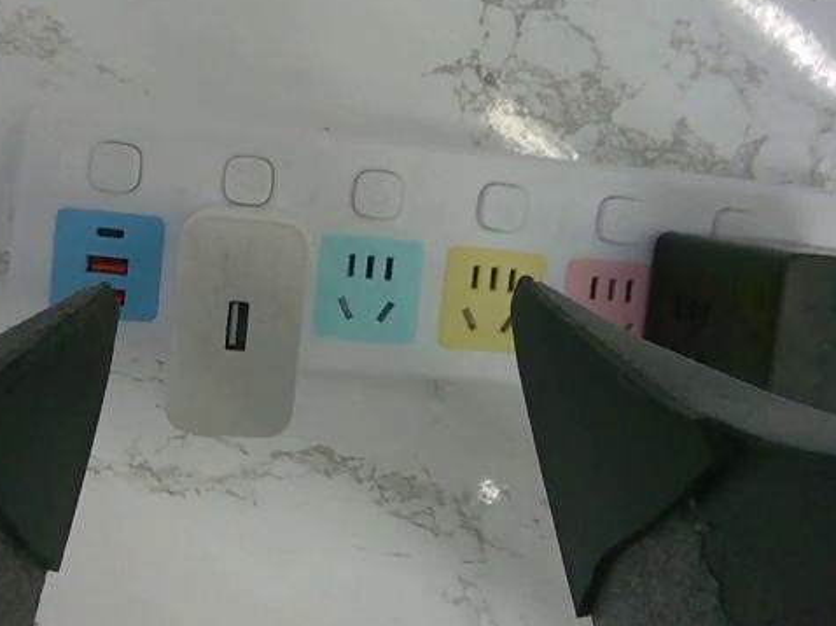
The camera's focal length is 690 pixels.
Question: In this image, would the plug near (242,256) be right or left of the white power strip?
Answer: Left

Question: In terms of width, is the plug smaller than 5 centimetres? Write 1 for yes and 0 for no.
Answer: 1

